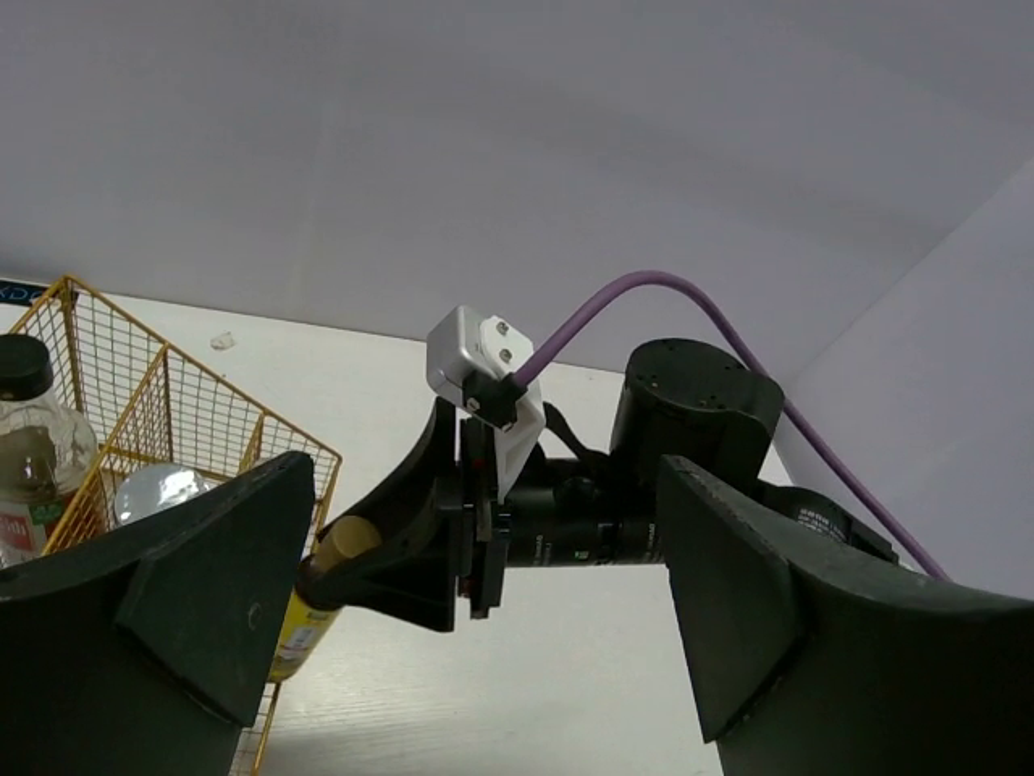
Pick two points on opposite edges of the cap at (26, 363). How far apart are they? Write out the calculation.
Actual size ≈ 3.5 cm
Endpoints: (26, 335), (26, 400)
Apparent size = 400 - 335 = 65 px
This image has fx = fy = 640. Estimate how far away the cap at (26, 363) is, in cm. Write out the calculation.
Depth = focal length · actual size / apparent size = 640 · 3.5 / 65 = 34.5 cm
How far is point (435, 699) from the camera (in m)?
0.576
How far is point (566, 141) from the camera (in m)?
0.665
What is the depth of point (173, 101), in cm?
56.8
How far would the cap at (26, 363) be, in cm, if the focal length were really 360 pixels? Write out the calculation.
Depth = focal length · actual size / apparent size = 360 · 3.5 / 65 = 19.4 cm
